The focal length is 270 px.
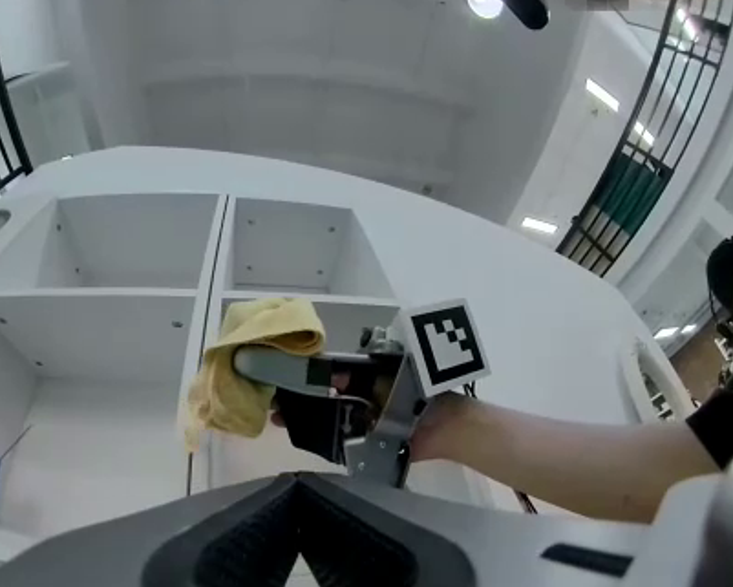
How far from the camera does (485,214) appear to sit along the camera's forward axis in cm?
435.6

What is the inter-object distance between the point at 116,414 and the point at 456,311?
0.54 m

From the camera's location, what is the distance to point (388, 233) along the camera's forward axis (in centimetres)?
114.6

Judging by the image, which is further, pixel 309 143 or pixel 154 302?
pixel 309 143

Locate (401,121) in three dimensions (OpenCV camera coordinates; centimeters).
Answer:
(54.3, -227.1, 352.8)

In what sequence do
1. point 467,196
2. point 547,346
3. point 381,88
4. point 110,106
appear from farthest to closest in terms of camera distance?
point 467,196 > point 381,88 > point 110,106 > point 547,346

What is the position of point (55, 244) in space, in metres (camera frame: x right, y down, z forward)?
(-0.649, -0.138, 0.359)

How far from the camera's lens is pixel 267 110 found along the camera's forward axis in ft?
9.90

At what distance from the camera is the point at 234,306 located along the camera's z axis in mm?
215

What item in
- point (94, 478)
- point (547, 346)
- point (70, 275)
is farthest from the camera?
point (547, 346)

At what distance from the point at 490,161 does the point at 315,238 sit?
13.841ft

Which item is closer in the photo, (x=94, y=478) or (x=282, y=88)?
(x=94, y=478)

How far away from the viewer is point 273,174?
138.2 centimetres

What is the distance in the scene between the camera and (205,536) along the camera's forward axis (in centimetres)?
4.6

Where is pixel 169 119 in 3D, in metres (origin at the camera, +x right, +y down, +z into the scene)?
(-2.284, -2.303, 2.632)

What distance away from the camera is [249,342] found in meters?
0.19

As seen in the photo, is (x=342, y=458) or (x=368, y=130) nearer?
(x=342, y=458)

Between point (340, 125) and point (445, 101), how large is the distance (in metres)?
1.42

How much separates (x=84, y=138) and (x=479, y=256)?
4006 mm

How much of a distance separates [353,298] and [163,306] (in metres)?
0.27

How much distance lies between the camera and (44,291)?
0.695 ft

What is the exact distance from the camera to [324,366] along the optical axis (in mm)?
185

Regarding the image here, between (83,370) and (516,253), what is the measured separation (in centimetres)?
169.9
